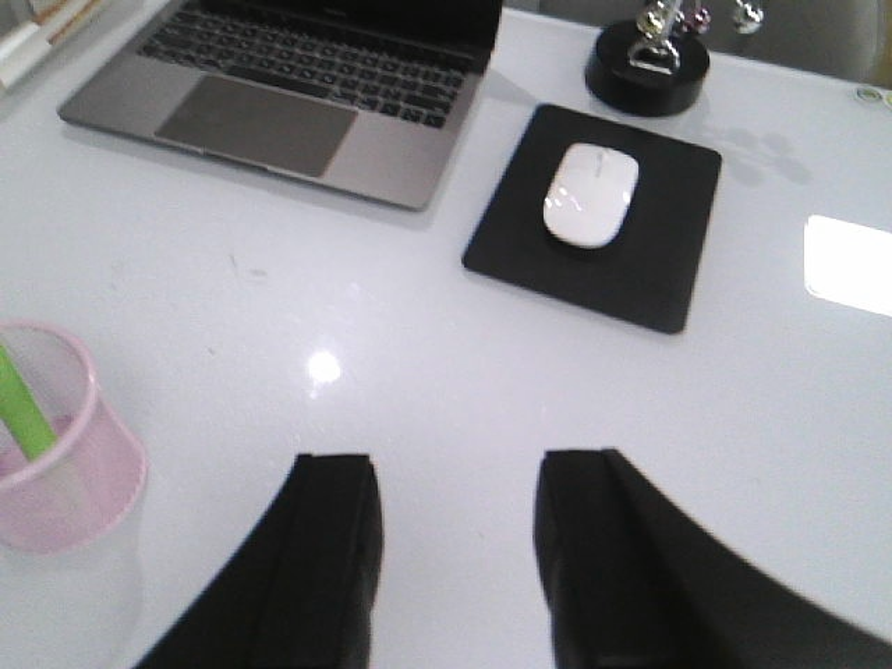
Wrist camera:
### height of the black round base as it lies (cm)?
around 3.2 cm

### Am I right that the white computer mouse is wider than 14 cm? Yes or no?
no

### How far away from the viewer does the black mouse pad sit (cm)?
around 49.7 cm

